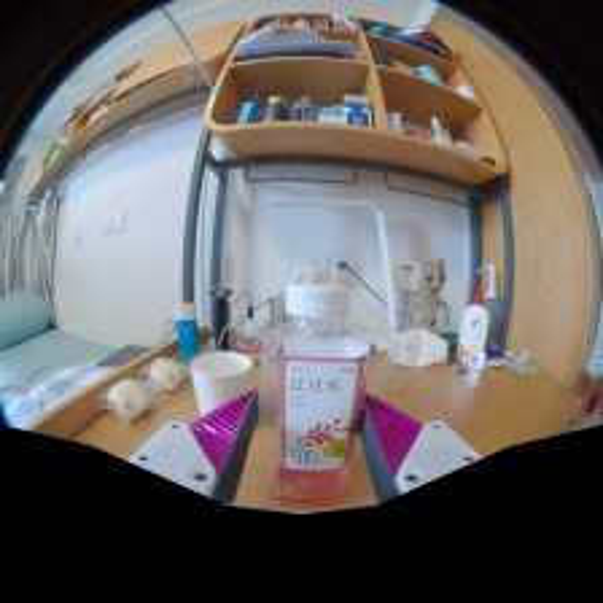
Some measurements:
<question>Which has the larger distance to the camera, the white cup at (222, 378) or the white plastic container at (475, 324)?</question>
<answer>the white plastic container</answer>
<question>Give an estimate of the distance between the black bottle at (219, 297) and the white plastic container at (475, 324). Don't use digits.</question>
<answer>sixty-one centimetres</answer>
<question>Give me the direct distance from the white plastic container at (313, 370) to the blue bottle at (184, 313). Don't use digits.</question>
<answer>thirty-seven centimetres</answer>
